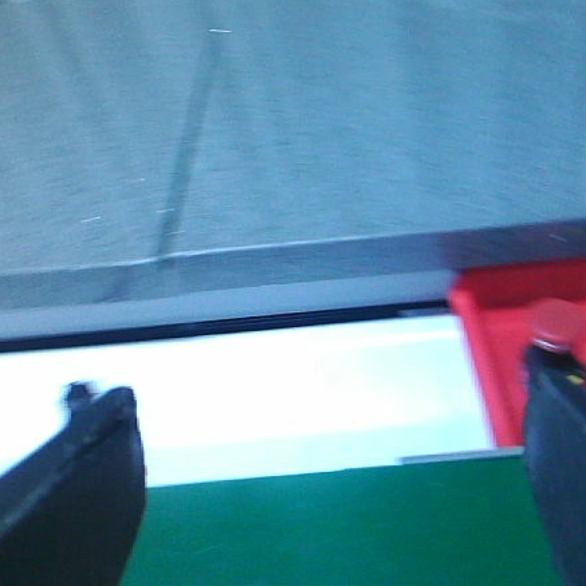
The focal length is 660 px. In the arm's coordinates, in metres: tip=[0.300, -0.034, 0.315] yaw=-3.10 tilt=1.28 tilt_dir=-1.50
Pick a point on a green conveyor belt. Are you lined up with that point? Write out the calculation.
Green conveyor belt: pixel (330, 519)
Going straight down, the gripper lands: below the image
Offset right in the image: about -0.027 m
Offset up in the image: about 0.113 m
Image right, in the arm's axes = (cos(yaw), sin(yaw)) = (cos(-3.10), sin(-3.10)) = (-0.999, -0.042)
Image up, in the arm's axes = (-sin(yaw), cos(yaw)) = (0.042, -0.999)
Move = offset right * image right + offset up * image up = -0.027 * (-0.999, -0.042) + 0.113 * (0.042, -0.999) = (0.032, -0.112) m
Target = tip + move = (0.300, -0.034) + (0.032, -0.112) = (0.332, -0.146) m
Distance to move = sqrt(0.032^2 + (-0.112)^2) = 0.116 m
Lined up (within 0.02 m)? 0.116 >= 0.02, so no
